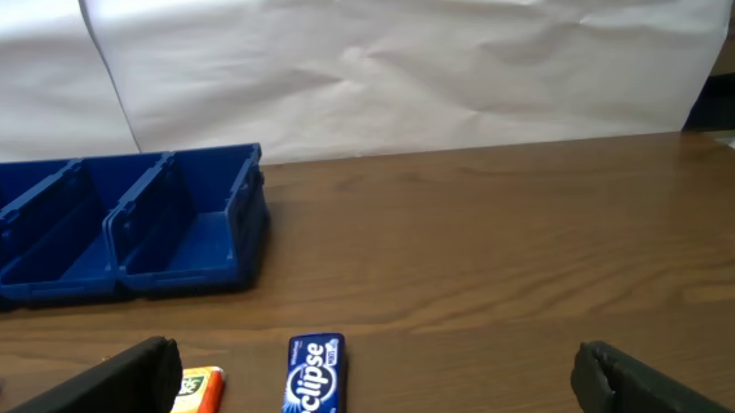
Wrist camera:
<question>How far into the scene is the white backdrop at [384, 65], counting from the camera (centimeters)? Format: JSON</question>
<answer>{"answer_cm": 55.8}</answer>
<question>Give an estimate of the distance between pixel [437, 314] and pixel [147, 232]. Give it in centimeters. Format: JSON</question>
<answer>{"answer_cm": 26.9}</answer>
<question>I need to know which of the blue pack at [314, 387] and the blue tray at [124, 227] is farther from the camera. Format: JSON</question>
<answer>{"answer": "blue tray"}</answer>
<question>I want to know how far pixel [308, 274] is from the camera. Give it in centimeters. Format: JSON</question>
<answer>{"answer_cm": 39.7}</answer>
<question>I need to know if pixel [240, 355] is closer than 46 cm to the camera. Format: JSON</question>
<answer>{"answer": true}</answer>
